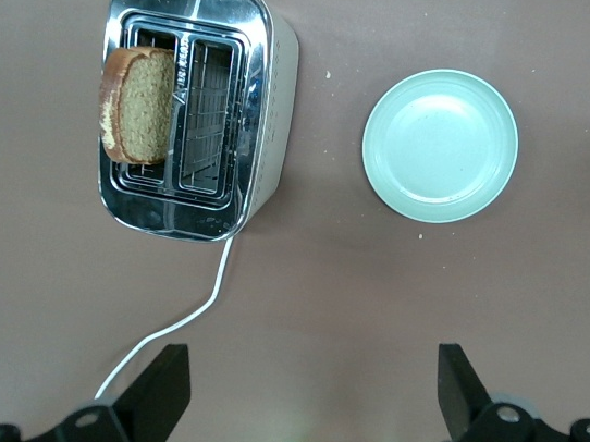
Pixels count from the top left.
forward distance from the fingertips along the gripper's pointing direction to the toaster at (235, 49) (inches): 8.8
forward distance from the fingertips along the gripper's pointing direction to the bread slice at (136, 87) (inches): 8.1
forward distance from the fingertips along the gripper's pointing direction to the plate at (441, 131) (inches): 15.8
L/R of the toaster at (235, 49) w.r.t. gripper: left
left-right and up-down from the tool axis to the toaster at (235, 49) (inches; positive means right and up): (-3.3, 6.7)
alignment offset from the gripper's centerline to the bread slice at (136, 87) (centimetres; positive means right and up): (-16.6, 13.5)
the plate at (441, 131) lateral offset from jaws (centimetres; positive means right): 14.0
